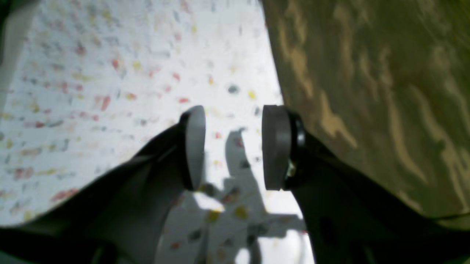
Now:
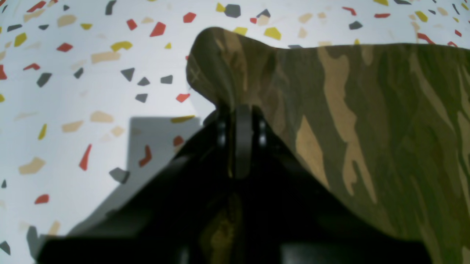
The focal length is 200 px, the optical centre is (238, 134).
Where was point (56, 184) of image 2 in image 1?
[242, 47]
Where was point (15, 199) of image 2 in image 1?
[229, 52]
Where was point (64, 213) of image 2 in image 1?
[247, 55]
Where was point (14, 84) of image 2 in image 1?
[216, 18]
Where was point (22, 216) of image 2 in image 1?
[232, 57]
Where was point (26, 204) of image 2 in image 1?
[233, 53]
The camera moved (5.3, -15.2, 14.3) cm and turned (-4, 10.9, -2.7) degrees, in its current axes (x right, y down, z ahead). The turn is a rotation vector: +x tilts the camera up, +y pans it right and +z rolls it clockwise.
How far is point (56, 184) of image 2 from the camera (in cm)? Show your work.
In image 1: (242, 47)
Lens distortion: small
Corrected for the turn = (242, 47) rotated by (4, -10.9, 2.7) degrees = (208, 28)
Parallax in y = 28 - 184 = -156 px
Pixels from centre = 28 - 134 = -106 px
Depth = (focal length * move down - pixels from centre * move ahead) / parallax = (200 * (-15.2) - (-106) * 14.3) / (-156) = (-3040 - (-1515.8)) / (-156) = -1524.2 / (-156) = 9.8 cm
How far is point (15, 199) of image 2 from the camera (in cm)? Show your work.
In image 1: (229, 52)
Lens distortion: too large to triangulate
Estimated depth: about 9.3 cm
